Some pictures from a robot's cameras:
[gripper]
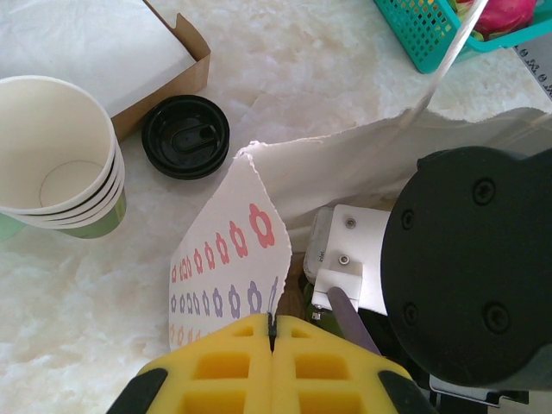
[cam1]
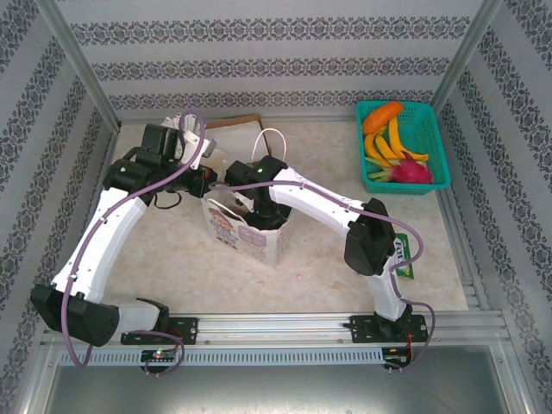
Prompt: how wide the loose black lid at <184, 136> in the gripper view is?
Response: About 9 cm

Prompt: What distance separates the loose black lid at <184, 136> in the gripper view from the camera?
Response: About 37 cm

